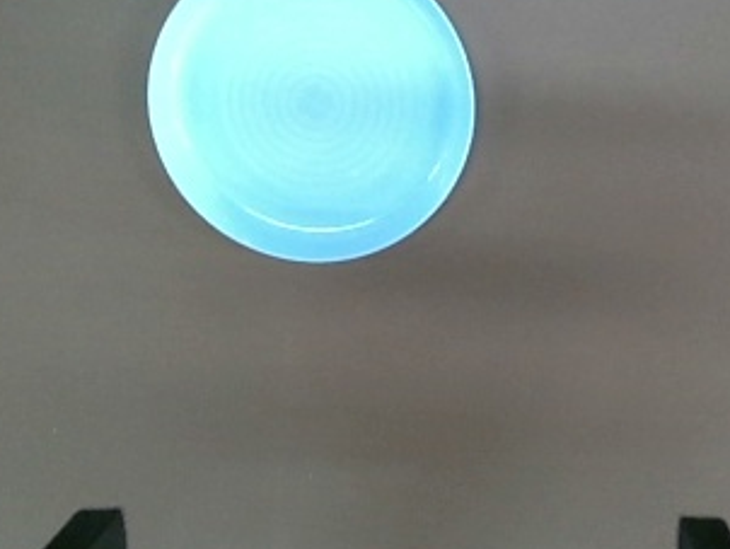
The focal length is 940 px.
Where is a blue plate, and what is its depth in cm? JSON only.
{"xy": [313, 112], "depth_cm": 54.9}
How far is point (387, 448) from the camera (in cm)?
61.4
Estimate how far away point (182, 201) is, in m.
0.57
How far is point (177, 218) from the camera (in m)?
0.57
